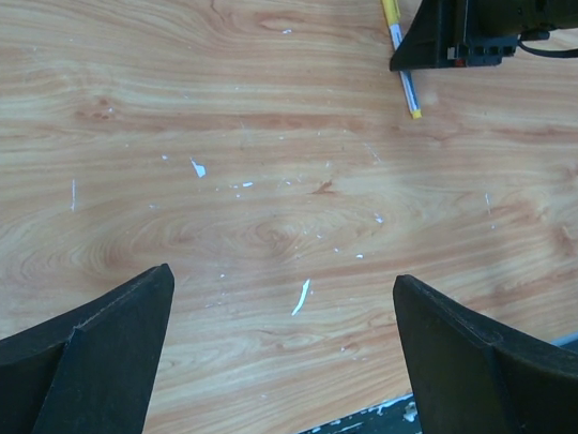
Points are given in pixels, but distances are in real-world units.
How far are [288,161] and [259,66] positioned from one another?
3.42 inches

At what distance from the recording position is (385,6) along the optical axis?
1.449 ft

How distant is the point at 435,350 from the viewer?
108 mm

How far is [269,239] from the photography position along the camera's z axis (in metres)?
0.353

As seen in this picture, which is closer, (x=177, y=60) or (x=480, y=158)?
(x=177, y=60)

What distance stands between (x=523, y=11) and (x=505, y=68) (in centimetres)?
23.9

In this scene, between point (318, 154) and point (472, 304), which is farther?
point (472, 304)

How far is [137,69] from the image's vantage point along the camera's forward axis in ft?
1.062

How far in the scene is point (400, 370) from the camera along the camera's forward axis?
395 millimetres

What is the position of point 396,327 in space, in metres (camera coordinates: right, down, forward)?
(0.103, 0.106, 0.399)

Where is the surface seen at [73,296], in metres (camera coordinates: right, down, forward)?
(-0.149, 0.055, 0.283)

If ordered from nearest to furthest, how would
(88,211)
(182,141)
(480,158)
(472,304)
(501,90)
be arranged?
(88,211) → (182,141) → (472,304) → (480,158) → (501,90)

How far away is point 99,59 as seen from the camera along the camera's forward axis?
312mm

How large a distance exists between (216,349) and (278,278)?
3.03 inches

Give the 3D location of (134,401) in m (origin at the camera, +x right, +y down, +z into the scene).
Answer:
(-0.043, 0.051, 0.112)

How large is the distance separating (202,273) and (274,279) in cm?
6.1

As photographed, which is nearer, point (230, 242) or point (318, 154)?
point (230, 242)

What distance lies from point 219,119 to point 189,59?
5.4 centimetres

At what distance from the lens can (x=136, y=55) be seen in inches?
12.78

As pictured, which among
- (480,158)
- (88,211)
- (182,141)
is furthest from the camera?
(480,158)

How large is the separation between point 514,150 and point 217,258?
39.5 centimetres

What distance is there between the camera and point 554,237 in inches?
20.74

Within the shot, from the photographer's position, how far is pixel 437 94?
1.527ft
